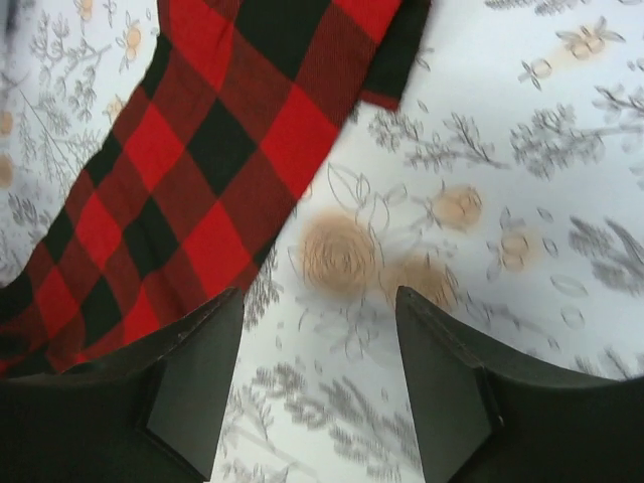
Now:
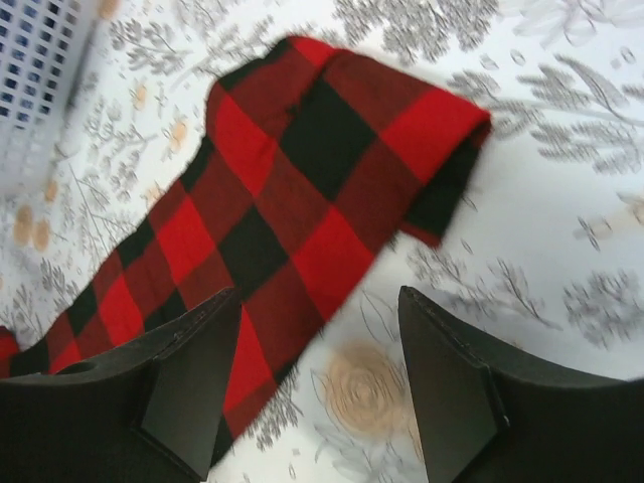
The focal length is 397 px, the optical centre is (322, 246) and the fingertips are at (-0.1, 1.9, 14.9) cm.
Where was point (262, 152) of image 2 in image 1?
[219, 39]
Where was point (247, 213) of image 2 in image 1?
[211, 108]
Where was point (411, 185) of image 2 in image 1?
[366, 49]
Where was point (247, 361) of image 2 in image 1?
[227, 252]
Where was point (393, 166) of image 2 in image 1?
[349, 32]
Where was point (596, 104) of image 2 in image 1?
out of view
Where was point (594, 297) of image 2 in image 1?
[536, 133]
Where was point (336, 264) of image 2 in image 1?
[303, 143]
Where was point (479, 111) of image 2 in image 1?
out of view
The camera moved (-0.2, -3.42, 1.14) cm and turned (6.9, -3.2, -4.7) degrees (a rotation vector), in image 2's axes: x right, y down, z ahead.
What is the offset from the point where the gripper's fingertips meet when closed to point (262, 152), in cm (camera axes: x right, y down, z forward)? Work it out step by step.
Same point in image 1: (219, 39)
Lens distortion: small
Corrected for the turn = (219, 39) rotated by (-6.9, 3.2, 4.7) degrees = (261, 92)
Disparity in y = 92 - 152 = -60 px
Pixels from centre = 92 - 246 = -154 px
Depth = (focal length × move down - pixels from centre × move ahead) / disparity = (397 × (-3.42) - (-154) × 1.14) / (-60) = (-1357.74 - (-175.56)) / (-60) = -1182.18 / (-60) = 19.7 cm
Right of the camera = (x - centre x) × depth / focal length = (262 - 322) × 19.7 / 397 = -3.0 cm
Down from the camera = (y - centre y) × depth / focal length = (152 - 246) × 19.7 / 397 = -4.7 cm
From the fingertips = (right, down, depth) - fingertips = (-3.0, -4.7, 19.7) - (-0.1, 1.9, 14.9) = (-2.9, -6.6, 4.8) cm
If I closed now, would that point be between the fingertips? no
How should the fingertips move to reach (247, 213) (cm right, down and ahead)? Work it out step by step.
Same point in image 1: (211, 108)
Lens distortion: small
Corrected for the turn = (211, 108) rotated by (-6.9, 3.2, 4.7) degrees = (247, 154)
Disparity in y = 154 - 213 = -59 px
Pixels from centre = 154 - 246 = -92 px
Depth = (focal length × move down - pixels from centre × move ahead) / disparity = (397 × (-3.42) - (-92) × 1.14) / (-59) = (-1357.74 - (-104.88)) / (-59) = -1252.86 / (-59) = 21.2 cm
Right of the camera = (x - centre x) × depth / focal length = (247 - 322) × 21.2 / 397 = -4.0 cm
Down from the camera = (y - centre y) × depth / focal length = (213 - 246) × 21.2 / 397 = -1.8 cm
From the fingertips = (right, down, depth) - fingertips = (-4.0, -1.8, 21.2) - (-0.1, 1.9, 14.9) = (-3.9, -3.7, 6.3) cm
If I closed now, would that point be between the fingertips? no
